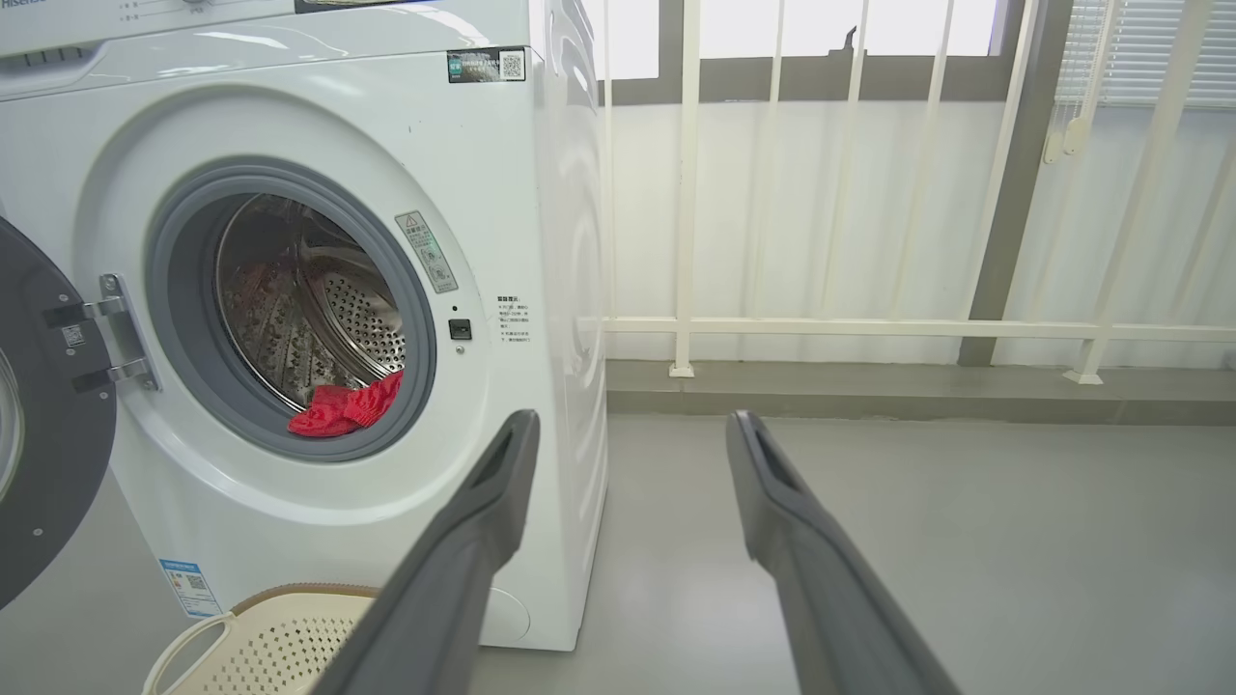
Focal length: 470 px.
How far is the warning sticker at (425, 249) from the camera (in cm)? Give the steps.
Actual span ≈ 8.3 cm
Opposite edges: (406, 213), (449, 291)
Span in the image = √((449 - 406)² + (291 - 213)²) = 89 px
Depth = focal length × actual span / span in the image = 470 × 8.3 / 89 = 43.8 cm
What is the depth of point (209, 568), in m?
0.612
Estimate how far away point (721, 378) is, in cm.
132.1
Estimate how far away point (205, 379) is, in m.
0.539
